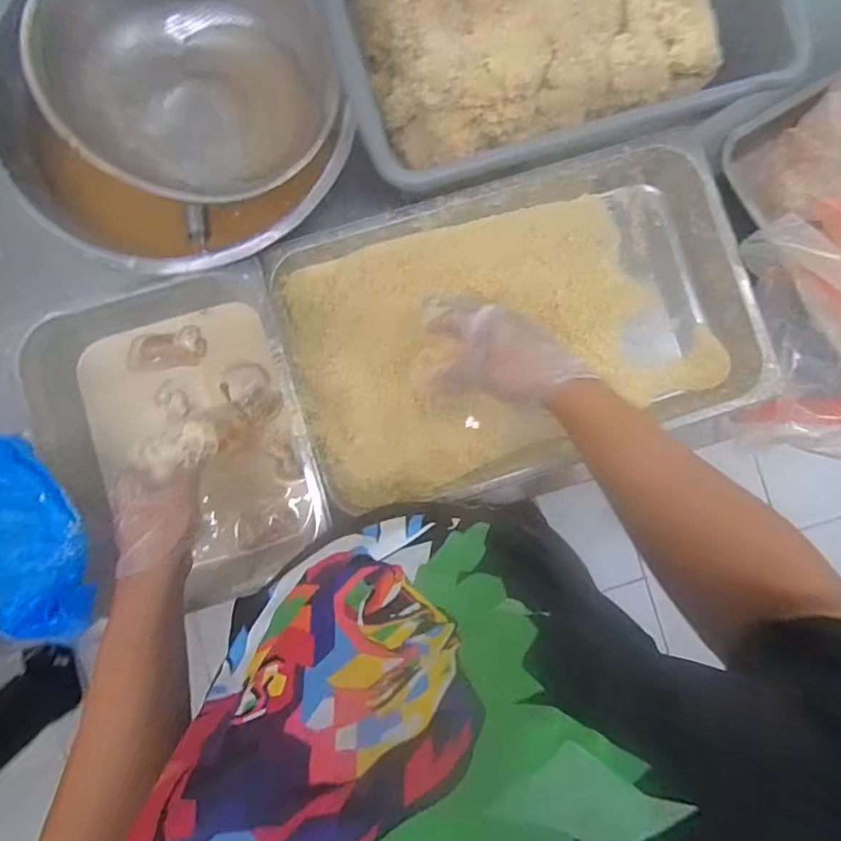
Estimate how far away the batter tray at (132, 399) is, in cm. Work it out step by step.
Opposite edges: (130, 293), (219, 604)
Actual size ≈ 34.2 cm
Size in pixels = √((219 − 130)² + (604 − 293)²) = 323 px
Focal length ≈ 520 px
Depth = focal length × actual size ÷ size in pixels = 520 × 34.2 ÷ 323 = 55.1 cm
